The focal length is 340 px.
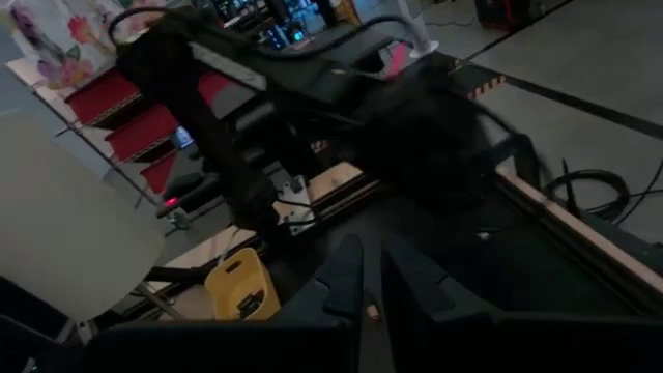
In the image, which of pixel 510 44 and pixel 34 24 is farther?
pixel 510 44

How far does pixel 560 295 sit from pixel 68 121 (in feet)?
9.280

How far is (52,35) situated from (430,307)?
105.35 inches

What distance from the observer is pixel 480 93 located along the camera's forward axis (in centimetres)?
226.8

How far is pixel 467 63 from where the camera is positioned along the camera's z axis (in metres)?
2.655

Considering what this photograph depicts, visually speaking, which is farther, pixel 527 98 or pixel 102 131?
pixel 102 131

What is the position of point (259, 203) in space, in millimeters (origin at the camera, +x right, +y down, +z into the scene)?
(-126, 25, 567)

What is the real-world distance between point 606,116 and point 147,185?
10.261ft

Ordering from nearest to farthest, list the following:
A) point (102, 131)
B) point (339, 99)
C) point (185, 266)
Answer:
1. point (339, 99)
2. point (185, 266)
3. point (102, 131)

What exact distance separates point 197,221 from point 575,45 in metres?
3.019

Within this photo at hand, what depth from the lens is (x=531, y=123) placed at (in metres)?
1.821

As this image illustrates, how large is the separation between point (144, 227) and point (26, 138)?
0.572 ft

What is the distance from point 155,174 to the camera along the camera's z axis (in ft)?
8.379

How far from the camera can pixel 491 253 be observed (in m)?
0.438

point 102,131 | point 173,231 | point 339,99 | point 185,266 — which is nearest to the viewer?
point 339,99

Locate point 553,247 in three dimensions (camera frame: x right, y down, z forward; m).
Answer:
(0.266, 0.071, 0.405)

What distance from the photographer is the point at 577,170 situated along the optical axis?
1471mm

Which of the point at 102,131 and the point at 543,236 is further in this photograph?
the point at 102,131

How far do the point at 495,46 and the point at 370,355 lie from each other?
2905 millimetres

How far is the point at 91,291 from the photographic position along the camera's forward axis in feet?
1.405

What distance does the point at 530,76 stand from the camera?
2150 millimetres

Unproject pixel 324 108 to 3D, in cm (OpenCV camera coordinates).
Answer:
(-0.9, -7.3, 30.6)

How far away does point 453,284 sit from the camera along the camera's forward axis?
0.069 meters
